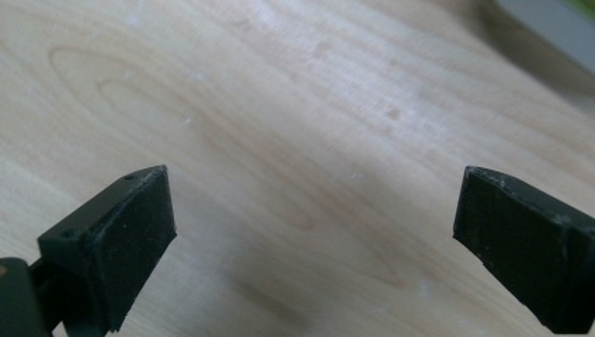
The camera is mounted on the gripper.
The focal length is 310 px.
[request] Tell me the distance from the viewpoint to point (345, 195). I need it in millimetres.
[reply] 131
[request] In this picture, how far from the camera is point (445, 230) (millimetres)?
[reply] 135
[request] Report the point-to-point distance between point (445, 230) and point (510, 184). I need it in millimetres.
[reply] 66
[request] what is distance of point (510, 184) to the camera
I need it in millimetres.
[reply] 75
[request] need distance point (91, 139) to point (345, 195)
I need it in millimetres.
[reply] 108
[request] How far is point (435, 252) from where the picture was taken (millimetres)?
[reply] 136
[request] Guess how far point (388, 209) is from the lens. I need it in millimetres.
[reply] 133
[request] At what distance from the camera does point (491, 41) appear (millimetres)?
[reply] 125
